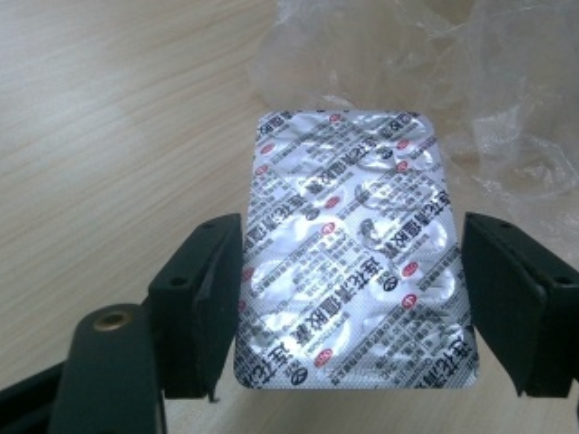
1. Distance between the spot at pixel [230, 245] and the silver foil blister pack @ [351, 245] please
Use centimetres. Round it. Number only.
3
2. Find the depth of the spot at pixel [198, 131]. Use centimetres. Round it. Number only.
23
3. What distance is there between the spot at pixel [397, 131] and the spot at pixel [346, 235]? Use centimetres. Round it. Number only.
5
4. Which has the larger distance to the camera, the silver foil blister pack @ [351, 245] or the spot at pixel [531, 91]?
spot at pixel [531, 91]
